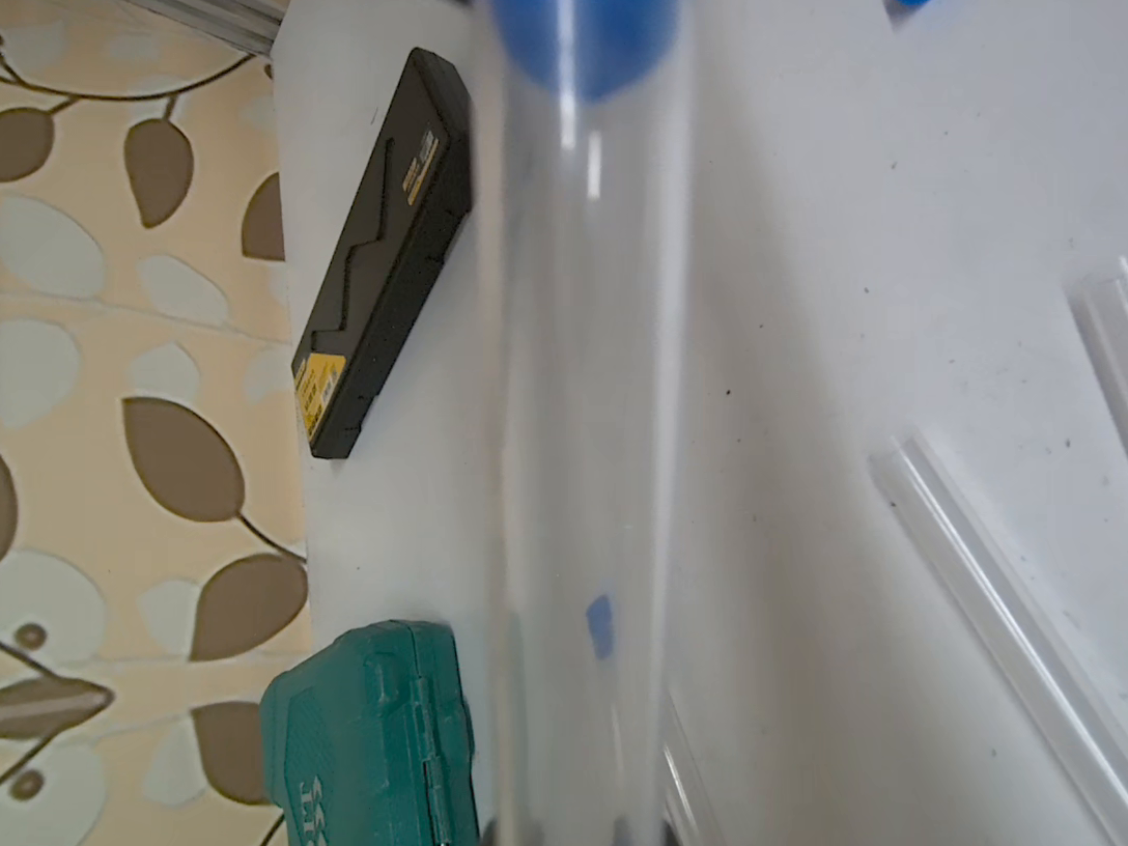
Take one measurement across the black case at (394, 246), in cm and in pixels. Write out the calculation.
True size: about 24.6 cm
Edge pixels: (316, 456), (458, 78)
Size in the image = sqrt((458 - 316)^2 + (456 - 78)^2) = 404 px
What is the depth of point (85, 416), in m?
0.523
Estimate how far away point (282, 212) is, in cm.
67.0
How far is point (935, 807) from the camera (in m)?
0.184
